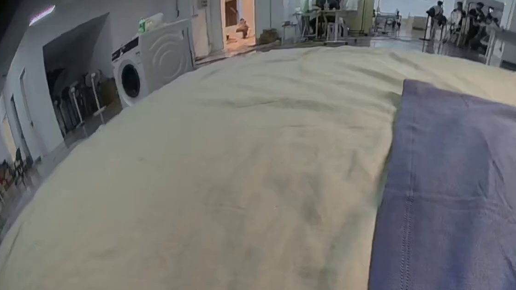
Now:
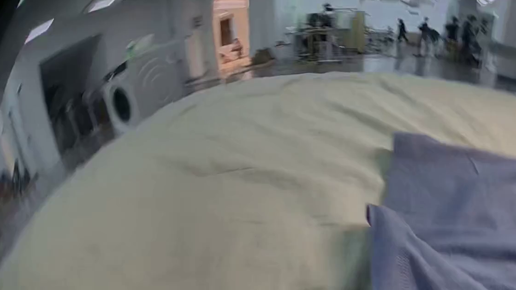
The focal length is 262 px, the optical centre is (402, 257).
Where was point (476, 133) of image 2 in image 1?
[472, 90]
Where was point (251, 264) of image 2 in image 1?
[294, 144]
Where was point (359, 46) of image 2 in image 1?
[366, 28]
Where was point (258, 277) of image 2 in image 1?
[300, 149]
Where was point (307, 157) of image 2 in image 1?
[332, 94]
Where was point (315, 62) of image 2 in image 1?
[321, 42]
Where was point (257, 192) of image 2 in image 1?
[293, 111]
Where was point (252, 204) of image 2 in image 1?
[290, 117]
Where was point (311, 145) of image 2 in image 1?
[334, 88]
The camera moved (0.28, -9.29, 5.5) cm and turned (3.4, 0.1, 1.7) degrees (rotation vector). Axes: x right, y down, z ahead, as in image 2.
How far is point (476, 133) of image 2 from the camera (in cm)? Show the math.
Match in image 1: (472, 90)
Lens distortion: too large to triangulate
Depth ≈ 37.8 cm
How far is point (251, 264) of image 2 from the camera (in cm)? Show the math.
Match in image 1: (294, 144)
Lens distortion: too large to triangulate
Depth ≈ 16.4 cm
